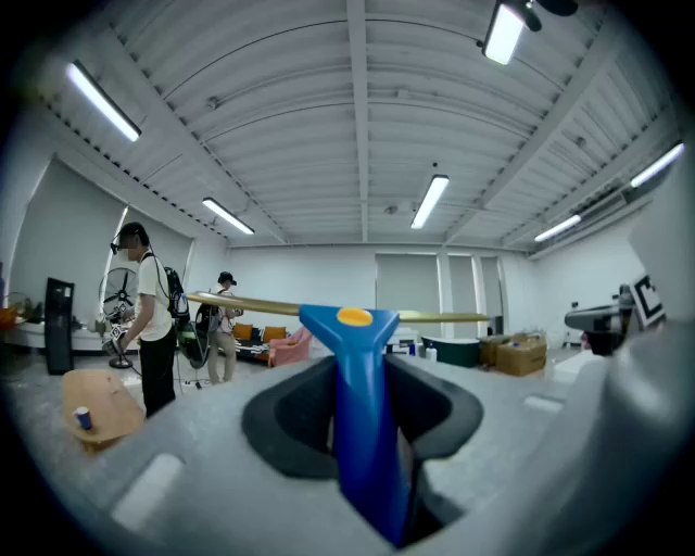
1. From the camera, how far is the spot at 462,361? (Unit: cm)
From where the picture was taken, the spot at 462,361 is about 251 cm away.
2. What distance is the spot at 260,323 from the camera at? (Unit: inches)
The camera sees the spot at 260,323 at a depth of 134 in.
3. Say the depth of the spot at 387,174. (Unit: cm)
From the lens, the spot at 387,174 is about 188 cm away.
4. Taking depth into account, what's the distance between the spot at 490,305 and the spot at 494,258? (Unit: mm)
The direct distance between the spot at 490,305 and the spot at 494,258 works out to 1294 mm.
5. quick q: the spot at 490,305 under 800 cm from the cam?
Yes
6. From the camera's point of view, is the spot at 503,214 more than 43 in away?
Yes
